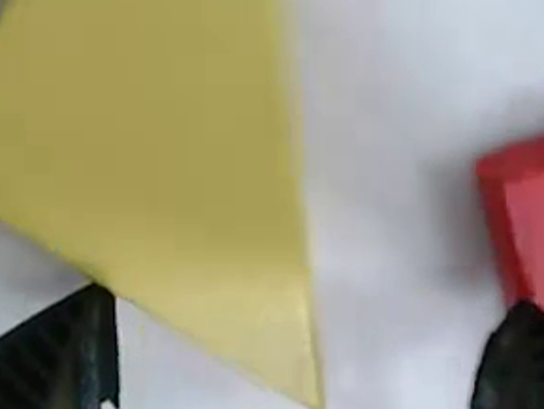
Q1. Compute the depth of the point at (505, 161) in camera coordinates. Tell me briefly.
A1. It's roughly 115 mm from the lens.

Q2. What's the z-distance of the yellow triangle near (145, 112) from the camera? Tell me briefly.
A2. Roughly 106 mm from the viewpoint.

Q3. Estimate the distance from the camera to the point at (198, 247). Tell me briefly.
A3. Somewhere near 114 mm.

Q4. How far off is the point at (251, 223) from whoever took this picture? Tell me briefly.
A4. Maybe 114 mm.

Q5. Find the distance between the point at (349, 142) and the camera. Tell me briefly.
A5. Looks like 114 mm.

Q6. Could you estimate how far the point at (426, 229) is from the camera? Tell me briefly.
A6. Approximately 121 mm.

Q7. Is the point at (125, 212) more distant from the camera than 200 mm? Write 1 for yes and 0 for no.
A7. 0

